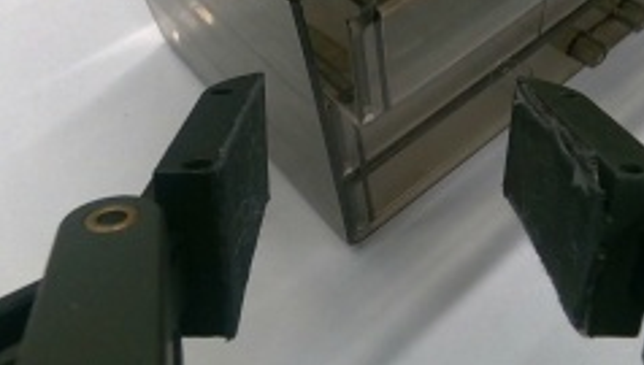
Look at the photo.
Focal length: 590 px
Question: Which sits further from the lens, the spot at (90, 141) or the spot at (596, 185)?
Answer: the spot at (90, 141)

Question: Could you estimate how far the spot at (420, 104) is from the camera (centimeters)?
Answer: approx. 16.0 cm

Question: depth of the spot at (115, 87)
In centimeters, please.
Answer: approx. 24.6 cm

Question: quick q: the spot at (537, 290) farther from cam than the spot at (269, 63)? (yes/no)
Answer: yes

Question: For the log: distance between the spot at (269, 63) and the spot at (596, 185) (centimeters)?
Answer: approx. 8.8 cm

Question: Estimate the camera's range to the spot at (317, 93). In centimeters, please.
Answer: approx. 13.0 cm

